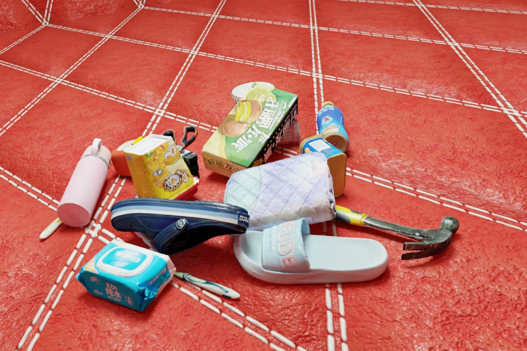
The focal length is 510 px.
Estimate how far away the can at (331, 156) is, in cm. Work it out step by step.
Edges: (301, 141), (343, 191)
Physical span across the line of sight ≈ 12.7 cm
Span in the image = sqrt((343 - 301)^2 + (191 - 141)^2) = 65 px
Distance from the camera = focal length * physical span / span in the image = 510 * 12.7 / 65 = 99.6 cm
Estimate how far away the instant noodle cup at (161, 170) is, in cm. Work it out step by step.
Edges: (132, 179), (199, 179)
Physical span across the line of sight ≈ 13.1 cm
Span in the image = 199 - 132 = 67 px
Distance from the camera = focal length * physical span / span in the image = 510 * 13.1 / 67 = 99.7 cm
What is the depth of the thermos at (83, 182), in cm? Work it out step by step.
Edges: (101, 139), (65, 224)
Physical span across the line of sight ≈ 18.8 cm
Span in the image = sqrt((101 - 65)^2 + (224 - 139)^2) = 92 px
Distance from the camera = focal length * physical span / span in the image = 510 * 18.8 / 92 = 104.2 cm
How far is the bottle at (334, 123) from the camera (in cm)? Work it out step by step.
Edges: (329, 101), (342, 151)
Physical span across the line of sight ≈ 12.1 cm
Span in the image = sqrt((342 - 329)^2 + (151 - 101)^2) = 52 px
Distance from the camera = focal length * physical span / span in the image = 510 * 12.1 / 52 = 118.7 cm
